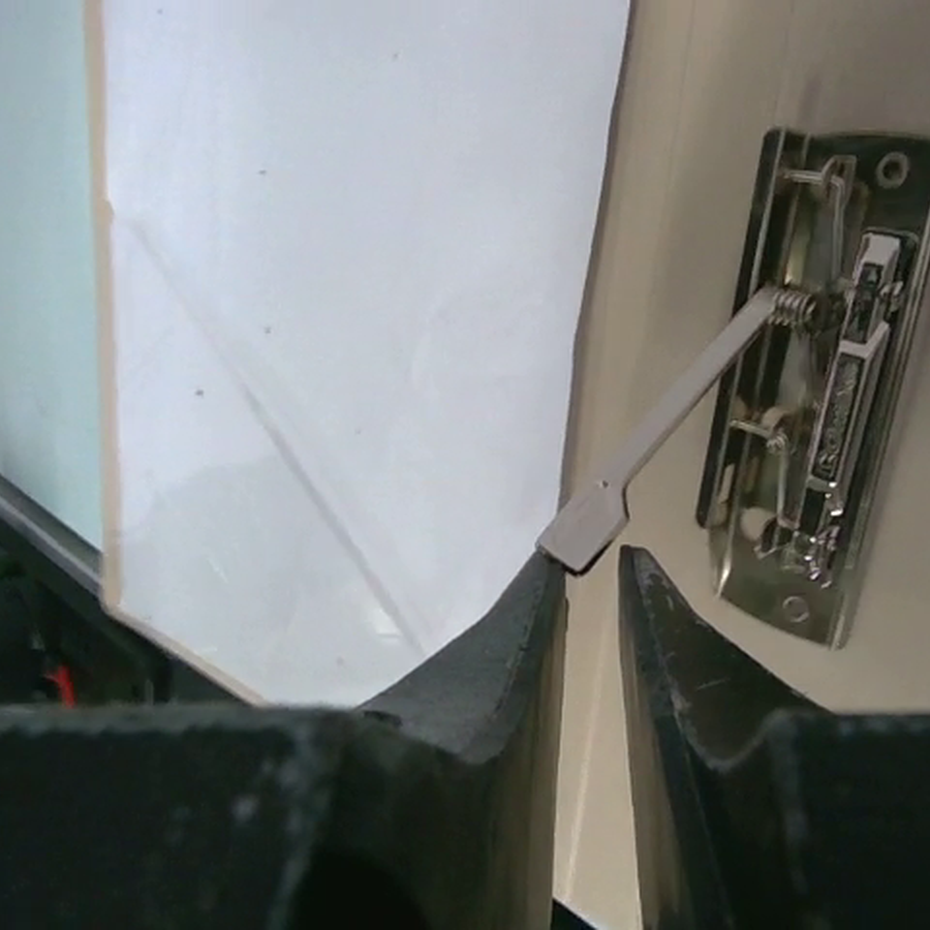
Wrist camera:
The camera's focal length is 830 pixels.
Camera-to-metal clip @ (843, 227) range?
Answer:
15.2 cm
Lateral offset, tool tip to the metal clip?
Answer:
right: 4.8 cm
